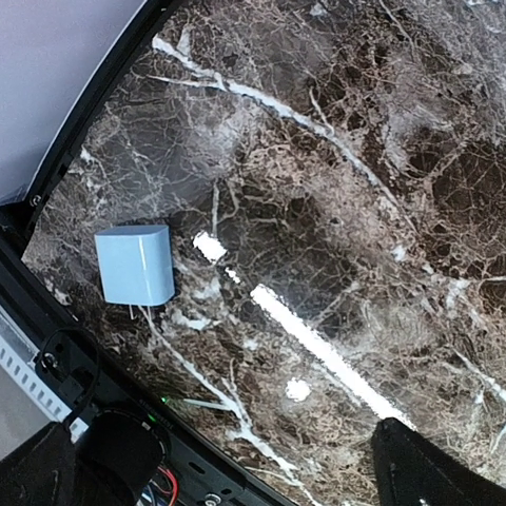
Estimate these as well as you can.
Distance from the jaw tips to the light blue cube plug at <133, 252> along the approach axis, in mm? 115mm
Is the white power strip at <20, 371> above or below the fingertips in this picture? Above
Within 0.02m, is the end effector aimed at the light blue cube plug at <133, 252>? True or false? False
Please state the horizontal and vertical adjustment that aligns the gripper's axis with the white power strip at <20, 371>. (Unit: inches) 7.5in to the left, 5.3in down
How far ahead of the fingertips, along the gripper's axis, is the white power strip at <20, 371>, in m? 0.161m
